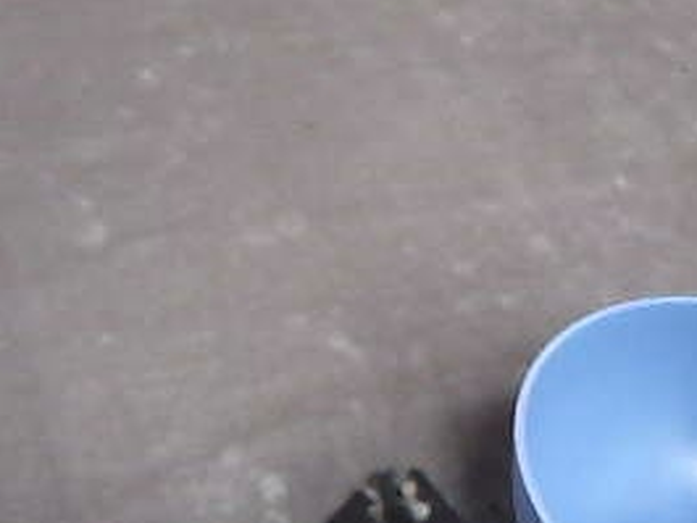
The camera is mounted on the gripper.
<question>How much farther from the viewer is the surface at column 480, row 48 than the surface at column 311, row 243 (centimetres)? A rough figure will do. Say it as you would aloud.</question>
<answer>Fourteen centimetres</answer>
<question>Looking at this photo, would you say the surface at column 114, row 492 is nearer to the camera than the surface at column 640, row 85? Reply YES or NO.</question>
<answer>YES</answer>
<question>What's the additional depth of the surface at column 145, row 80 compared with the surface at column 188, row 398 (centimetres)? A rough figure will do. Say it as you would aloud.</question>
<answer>Sixteen centimetres</answer>
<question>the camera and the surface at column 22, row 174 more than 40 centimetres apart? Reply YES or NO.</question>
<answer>YES</answer>
